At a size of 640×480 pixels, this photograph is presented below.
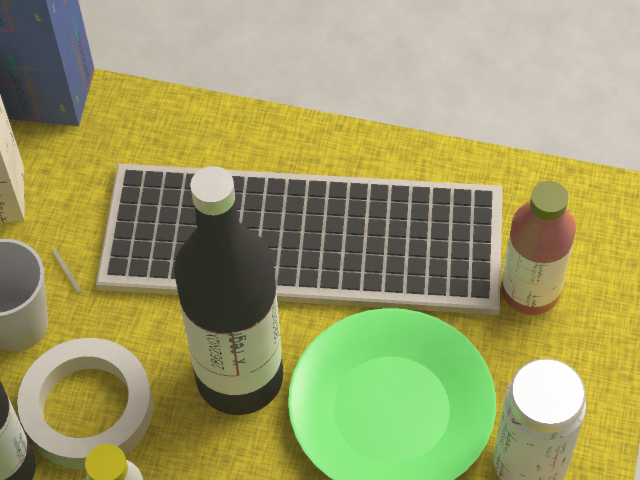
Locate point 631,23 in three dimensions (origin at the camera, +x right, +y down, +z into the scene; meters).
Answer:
(0.492, -0.342, 2.407)

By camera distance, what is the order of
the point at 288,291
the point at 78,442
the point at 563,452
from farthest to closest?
the point at 288,291 → the point at 78,442 → the point at 563,452

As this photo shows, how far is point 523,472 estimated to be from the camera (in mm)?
1216

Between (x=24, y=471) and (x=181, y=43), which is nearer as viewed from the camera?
(x=24, y=471)

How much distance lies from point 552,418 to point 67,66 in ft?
1.835

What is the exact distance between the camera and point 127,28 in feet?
7.943

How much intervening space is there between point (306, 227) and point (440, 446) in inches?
9.39

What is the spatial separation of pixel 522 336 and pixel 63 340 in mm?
403

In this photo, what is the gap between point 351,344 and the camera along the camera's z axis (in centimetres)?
131.9

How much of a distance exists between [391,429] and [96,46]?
127.8 cm

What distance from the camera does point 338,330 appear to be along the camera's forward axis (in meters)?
1.318

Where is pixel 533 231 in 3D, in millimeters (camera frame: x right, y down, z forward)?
(175, -7, 1247)

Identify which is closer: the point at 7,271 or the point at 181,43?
the point at 7,271

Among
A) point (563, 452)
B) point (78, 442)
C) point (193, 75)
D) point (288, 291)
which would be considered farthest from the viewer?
point (193, 75)

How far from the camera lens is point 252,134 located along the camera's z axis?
4.762 feet

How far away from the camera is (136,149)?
1.445 metres

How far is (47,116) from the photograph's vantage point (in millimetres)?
1452

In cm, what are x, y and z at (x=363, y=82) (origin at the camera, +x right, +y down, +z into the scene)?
(6.7, -24.4, 235.7)

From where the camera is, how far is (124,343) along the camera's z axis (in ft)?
4.389

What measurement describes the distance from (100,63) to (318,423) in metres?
1.233

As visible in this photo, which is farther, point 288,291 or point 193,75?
point 193,75

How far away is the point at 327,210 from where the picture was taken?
138.5 centimetres

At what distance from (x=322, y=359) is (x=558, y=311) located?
215mm
